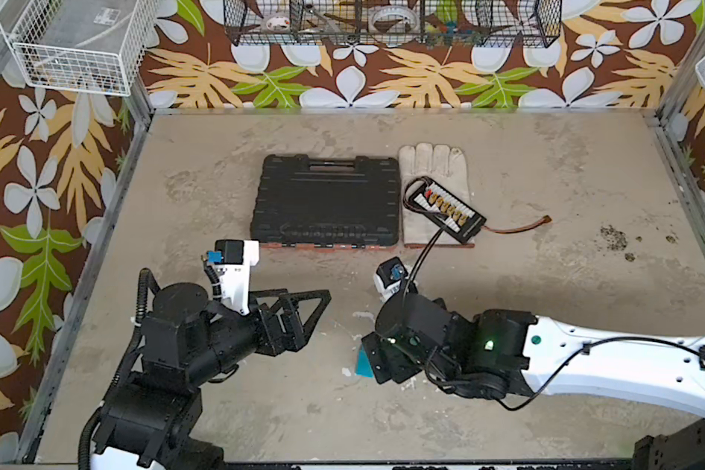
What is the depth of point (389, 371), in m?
0.686
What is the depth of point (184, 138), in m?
1.190
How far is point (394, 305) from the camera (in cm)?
61.0
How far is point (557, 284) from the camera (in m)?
0.970
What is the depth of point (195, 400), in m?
0.569
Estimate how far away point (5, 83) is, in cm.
80.4
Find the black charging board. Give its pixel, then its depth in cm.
(423, 196), 104.5 cm
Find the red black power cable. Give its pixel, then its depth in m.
(546, 218), 1.049 m
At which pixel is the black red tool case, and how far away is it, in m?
(299, 204), 1.021 m
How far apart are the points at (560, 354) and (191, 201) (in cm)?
78.7
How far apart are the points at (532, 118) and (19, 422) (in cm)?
110.0
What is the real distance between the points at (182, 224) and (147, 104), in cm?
35.3
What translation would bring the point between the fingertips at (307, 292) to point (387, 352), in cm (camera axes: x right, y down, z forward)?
10.7, 6.3, -5.5
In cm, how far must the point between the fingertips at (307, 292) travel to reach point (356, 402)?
23.1
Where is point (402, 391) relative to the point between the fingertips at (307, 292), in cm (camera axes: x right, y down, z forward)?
13.4, 18.0, 11.0
